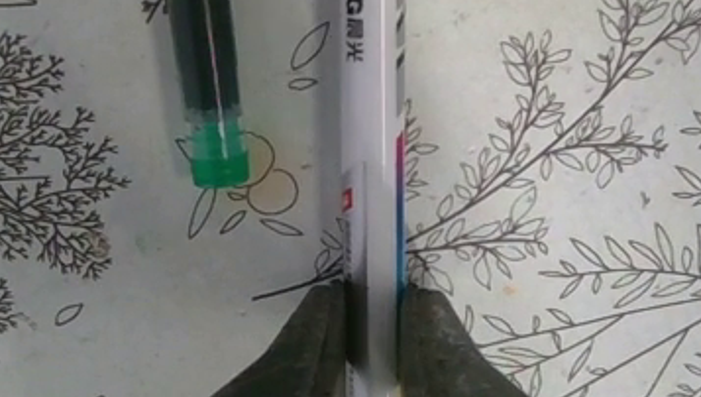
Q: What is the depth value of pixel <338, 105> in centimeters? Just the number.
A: 14.2
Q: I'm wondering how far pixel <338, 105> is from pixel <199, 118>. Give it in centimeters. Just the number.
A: 2.4
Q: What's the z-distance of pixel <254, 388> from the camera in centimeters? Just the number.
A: 9.6
